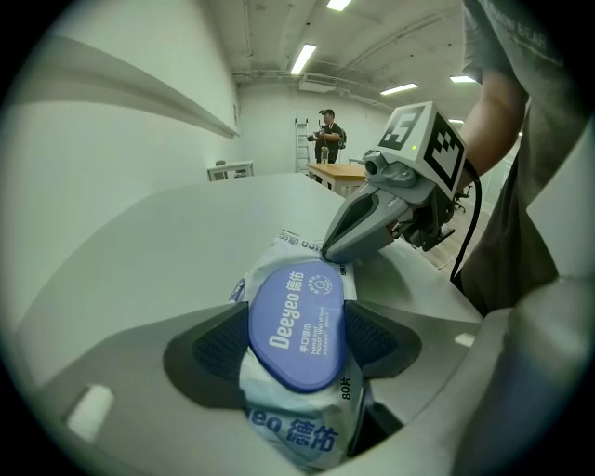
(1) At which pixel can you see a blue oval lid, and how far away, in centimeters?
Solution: (x=295, y=325), 9 centimetres
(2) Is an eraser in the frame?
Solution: No.
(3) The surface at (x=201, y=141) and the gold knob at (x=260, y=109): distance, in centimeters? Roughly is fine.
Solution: This photo doesn't show any gold knob.
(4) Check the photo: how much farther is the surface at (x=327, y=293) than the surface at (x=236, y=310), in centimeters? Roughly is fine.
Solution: It's 4 centimetres farther away.
